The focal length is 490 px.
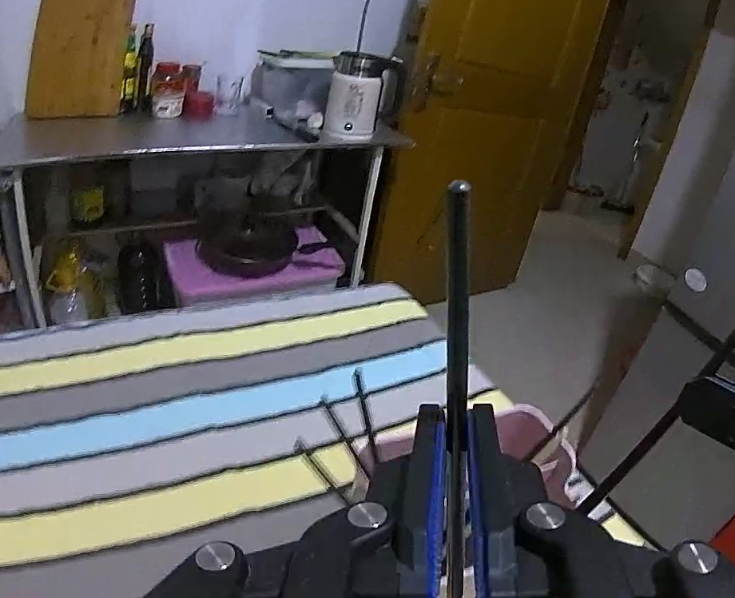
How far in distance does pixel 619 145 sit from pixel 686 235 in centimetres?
131.2

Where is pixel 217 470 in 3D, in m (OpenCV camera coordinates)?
(-0.145, 0.157, 0.426)

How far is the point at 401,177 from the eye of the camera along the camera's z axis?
1.599 m

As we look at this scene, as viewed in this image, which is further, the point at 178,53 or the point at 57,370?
the point at 178,53

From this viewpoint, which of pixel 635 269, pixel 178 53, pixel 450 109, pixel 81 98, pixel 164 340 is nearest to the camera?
pixel 164 340

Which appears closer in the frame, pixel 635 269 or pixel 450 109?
pixel 450 109

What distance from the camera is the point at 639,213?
277.3cm

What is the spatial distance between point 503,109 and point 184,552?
1705 mm

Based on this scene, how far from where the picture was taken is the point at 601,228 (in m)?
3.271

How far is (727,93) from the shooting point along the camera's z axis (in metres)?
2.036

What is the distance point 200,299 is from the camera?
1.330m

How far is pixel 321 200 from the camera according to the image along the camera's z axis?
5.684ft

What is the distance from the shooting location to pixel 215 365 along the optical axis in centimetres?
54.4

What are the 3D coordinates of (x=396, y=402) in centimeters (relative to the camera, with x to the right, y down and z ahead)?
(3.1, 11.6, 54.3)

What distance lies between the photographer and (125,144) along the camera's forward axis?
107.0cm

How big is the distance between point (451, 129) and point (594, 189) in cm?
247.2

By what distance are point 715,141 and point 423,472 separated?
301.7 cm
